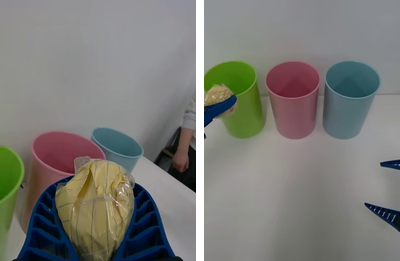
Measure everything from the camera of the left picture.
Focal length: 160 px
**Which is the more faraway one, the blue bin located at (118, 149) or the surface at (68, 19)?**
blue bin located at (118, 149)

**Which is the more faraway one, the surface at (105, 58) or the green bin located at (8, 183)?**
surface at (105, 58)

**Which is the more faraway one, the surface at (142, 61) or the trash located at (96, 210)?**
surface at (142, 61)

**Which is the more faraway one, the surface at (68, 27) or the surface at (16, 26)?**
surface at (68, 27)

